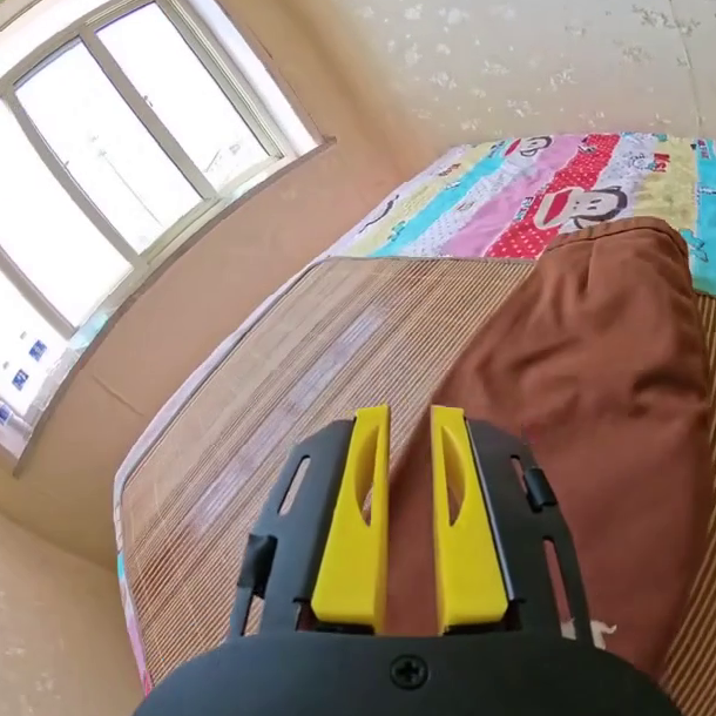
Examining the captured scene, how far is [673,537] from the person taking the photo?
0.427 ft

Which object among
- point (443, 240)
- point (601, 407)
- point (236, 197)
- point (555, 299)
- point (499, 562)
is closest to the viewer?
point (499, 562)

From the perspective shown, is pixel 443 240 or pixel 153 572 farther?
pixel 443 240

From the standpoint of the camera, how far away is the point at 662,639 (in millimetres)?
94

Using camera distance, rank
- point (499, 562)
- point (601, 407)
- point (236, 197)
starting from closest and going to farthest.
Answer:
point (499, 562) → point (601, 407) → point (236, 197)

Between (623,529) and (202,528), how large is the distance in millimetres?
563

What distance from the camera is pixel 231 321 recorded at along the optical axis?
1.280 metres

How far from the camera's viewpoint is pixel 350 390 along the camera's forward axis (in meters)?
0.488

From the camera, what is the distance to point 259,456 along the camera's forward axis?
19.77 inches

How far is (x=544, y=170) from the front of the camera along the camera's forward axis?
2.283ft

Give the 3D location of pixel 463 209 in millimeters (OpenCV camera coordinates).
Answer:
(240, -365, 736)

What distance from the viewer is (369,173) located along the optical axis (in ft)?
4.802

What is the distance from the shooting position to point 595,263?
33.4 cm

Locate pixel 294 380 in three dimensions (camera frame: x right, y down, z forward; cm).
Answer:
(-11.6, 3.9, 59.4)

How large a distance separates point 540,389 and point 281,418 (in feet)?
1.322

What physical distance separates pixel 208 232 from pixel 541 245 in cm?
120.0

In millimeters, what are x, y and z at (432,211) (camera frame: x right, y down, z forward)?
(184, -387, 816)

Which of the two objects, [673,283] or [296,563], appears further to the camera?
[673,283]

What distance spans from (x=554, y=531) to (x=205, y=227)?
1.447m

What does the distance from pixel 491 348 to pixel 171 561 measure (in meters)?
0.609

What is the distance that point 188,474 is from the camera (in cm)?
59.4

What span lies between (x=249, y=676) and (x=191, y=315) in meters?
1.354
